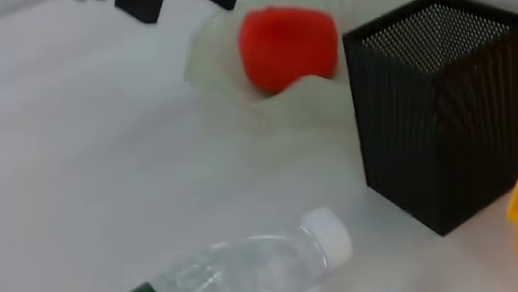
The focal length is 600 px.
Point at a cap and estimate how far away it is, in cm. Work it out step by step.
Position in the image: (320, 222)
Opposite edges: (313, 211), (346, 260)
Span in pixels = sqrt((346 - 313)^2 + (260 - 211)^2) = 59 px
True span: about 3.0 cm
Distance = focal length * true span / span in pixels = 600 * 3.0 / 59 = 30.5 cm
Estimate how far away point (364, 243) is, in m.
0.358
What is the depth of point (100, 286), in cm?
36.5
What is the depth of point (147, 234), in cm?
39.7
